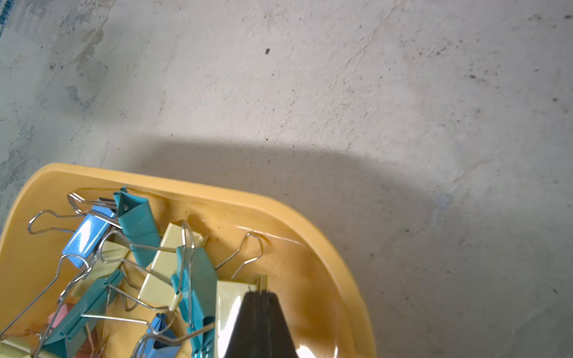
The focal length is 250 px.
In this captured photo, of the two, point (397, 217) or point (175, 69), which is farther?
point (175, 69)

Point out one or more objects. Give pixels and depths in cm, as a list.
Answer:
- yellow clip [229,308]: 10.8 cm

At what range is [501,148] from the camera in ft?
0.440

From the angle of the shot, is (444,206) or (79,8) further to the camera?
(79,8)

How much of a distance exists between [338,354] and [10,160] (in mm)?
453

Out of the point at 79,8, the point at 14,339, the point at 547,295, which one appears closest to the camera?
the point at 547,295

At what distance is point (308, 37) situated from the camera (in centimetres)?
18.1

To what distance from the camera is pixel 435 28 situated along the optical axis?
0.153 m

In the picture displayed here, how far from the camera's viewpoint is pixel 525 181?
0.423 ft

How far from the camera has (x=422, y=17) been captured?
15.6 cm

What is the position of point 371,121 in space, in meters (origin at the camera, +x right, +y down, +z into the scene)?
(0.050, -0.033, 0.157)

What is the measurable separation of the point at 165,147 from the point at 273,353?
0.190m

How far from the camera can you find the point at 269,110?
0.182 m

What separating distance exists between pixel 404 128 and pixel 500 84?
0.047 meters

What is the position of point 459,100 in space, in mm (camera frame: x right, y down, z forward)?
(91, -39, 143)

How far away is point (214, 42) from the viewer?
0.212 m

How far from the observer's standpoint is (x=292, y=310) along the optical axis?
152 mm

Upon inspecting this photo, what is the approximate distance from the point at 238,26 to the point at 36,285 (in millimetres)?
250
